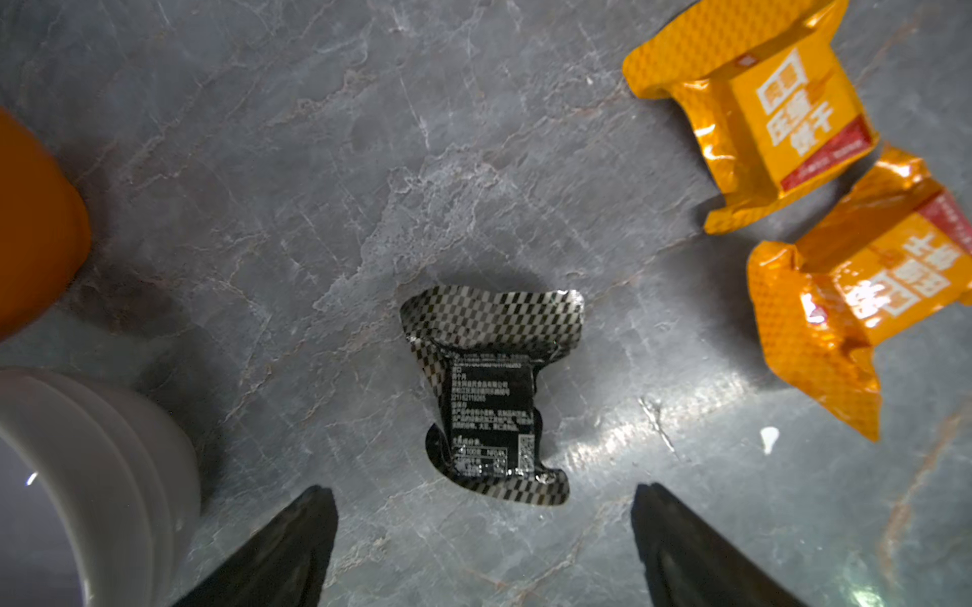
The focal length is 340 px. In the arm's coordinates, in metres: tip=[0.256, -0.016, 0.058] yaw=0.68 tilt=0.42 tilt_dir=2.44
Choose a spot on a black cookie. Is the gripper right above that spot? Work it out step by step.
Black cookie: pixel (492, 400)
Where the gripper would land: (490, 442)
Gap right in the image ≈ 0.001 m
Gap up in the image ≈ 0.016 m
Image right, in the arm's axes = (cos(yaw), sin(yaw)) = (cos(0.68), sin(0.68)) = (0.778, 0.629)
Image up, in the arm's axes = (-sin(yaw), cos(yaw)) = (-0.629, 0.778)
Move = gap right * image right + gap up * image up = 0.001 * (0.778, 0.629) + 0.016 * (-0.629, 0.778) = (-0.009, 0.013) m
New position = tip + move = (0.256, -0.016) + (-0.009, 0.013) = (0.247, -0.003) m
Distance to move = sqrt((-0.009)^2 + 0.013^2) = 0.016 m
Lined up (within 0.02 m)? 0.016 < 0.02, so yes
